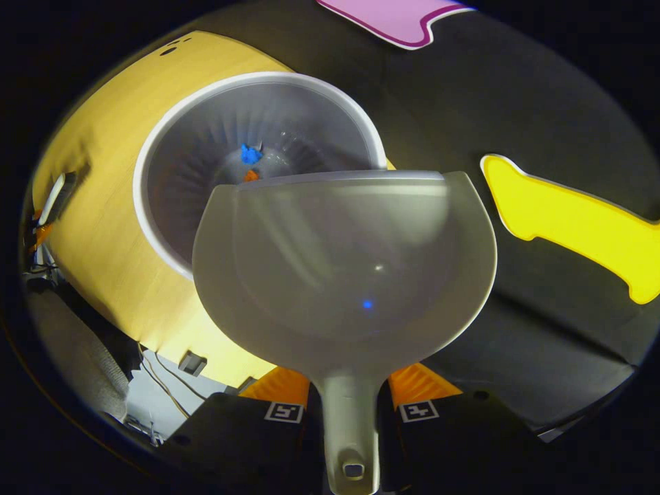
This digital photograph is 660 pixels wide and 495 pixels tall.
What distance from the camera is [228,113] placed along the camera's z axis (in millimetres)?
172

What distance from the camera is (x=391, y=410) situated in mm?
65

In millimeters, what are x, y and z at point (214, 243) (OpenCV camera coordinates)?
(-91, -4, 155)

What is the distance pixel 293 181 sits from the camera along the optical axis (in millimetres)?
176

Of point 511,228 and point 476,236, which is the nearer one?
point 476,236

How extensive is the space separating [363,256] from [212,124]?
0.717 feet

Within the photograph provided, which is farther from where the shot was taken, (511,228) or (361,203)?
(511,228)

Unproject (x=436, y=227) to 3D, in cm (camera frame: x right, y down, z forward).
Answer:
(8.3, -1.9, 15.8)

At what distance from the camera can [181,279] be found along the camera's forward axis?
0.347 meters

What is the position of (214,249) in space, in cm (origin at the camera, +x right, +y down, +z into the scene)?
(-9.0, 0.1, 15.4)

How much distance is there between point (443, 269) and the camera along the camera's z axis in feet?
0.481

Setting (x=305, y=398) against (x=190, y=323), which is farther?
(x=190, y=323)

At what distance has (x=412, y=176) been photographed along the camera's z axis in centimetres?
16.1

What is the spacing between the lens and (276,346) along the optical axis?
0.394 feet

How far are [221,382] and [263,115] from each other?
0.652 metres

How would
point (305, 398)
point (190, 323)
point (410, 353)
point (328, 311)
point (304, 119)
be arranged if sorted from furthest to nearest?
point (190, 323) > point (304, 119) > point (328, 311) > point (410, 353) > point (305, 398)

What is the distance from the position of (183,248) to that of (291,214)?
106 millimetres

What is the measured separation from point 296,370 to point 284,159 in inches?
10.91

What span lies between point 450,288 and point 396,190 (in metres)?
0.095

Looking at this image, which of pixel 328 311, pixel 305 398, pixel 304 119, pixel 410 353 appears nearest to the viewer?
pixel 305 398

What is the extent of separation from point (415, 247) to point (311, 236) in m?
0.083

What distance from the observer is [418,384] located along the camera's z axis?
0.270 ft

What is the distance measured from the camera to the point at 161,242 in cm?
14.2
